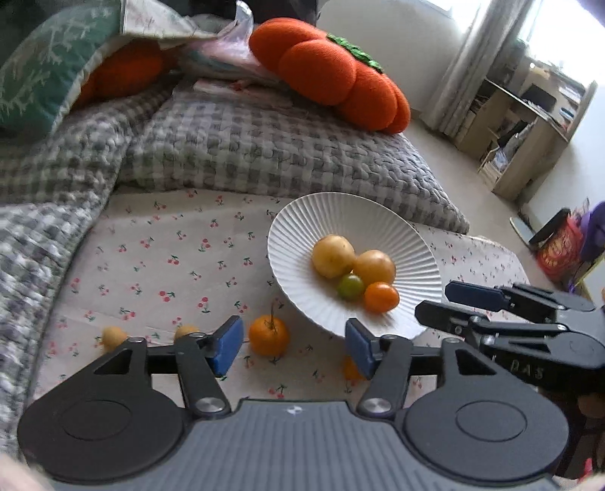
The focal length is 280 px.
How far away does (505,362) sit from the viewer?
110mm

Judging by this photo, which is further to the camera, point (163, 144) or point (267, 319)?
point (163, 144)

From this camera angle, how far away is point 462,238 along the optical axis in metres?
0.46

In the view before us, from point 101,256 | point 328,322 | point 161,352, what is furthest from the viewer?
point 101,256

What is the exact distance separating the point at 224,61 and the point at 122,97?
8.40 inches

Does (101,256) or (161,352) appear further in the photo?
(101,256)

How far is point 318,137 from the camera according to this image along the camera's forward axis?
1.356ft

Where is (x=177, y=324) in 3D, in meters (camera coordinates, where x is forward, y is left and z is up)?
(0.256, 0.114, -0.064)

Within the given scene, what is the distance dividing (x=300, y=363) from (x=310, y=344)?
23 mm

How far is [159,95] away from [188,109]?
162 millimetres

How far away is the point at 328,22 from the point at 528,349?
236.7cm

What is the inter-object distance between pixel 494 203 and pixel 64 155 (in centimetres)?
211.6

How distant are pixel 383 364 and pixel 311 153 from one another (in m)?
0.36

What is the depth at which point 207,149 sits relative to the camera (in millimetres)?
348

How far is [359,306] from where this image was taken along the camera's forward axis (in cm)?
29.7

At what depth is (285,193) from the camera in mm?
392

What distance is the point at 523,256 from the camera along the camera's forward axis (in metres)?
1.23

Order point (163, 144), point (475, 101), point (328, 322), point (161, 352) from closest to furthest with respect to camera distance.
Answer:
point (161, 352)
point (328, 322)
point (163, 144)
point (475, 101)

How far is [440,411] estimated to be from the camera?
2.08 inches

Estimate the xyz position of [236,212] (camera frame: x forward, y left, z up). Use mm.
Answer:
(354, 74, 59)

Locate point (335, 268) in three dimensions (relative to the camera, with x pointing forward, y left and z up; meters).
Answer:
(0.300, -0.044, -0.011)

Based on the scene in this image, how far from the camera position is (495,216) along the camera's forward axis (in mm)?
1416

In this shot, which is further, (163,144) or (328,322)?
(163,144)
